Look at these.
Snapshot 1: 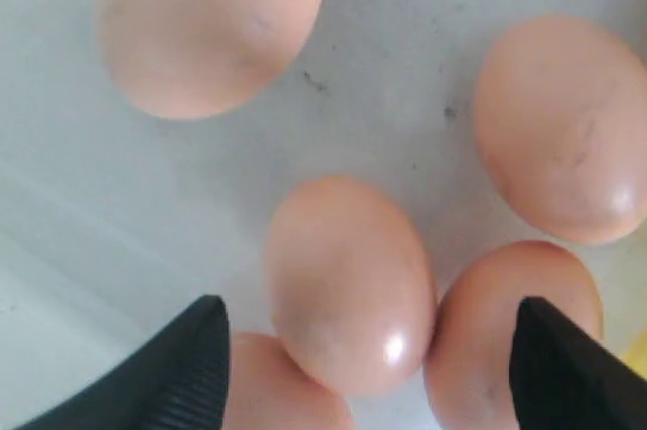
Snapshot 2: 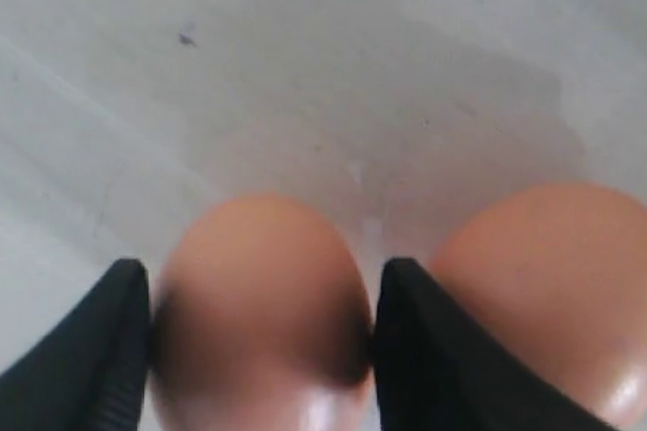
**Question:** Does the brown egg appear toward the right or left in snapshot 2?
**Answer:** right

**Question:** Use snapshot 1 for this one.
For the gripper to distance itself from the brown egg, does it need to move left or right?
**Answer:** left

